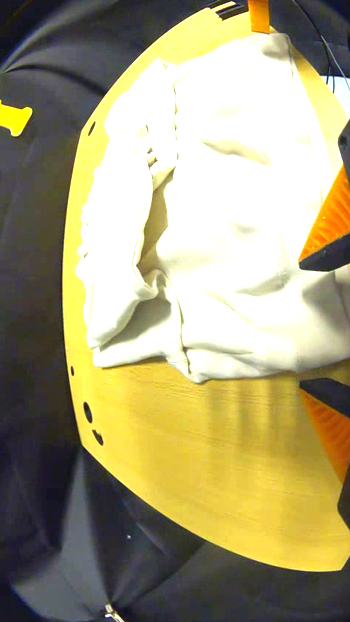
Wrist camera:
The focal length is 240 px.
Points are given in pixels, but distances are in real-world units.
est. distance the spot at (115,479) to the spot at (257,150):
81.5cm
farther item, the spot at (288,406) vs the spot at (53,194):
The spot at (53,194)
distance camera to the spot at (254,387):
18.7cm
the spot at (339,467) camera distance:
6.3cm
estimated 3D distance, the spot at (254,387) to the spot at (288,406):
3.9cm
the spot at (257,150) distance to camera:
15.6cm
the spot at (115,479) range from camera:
56.6cm
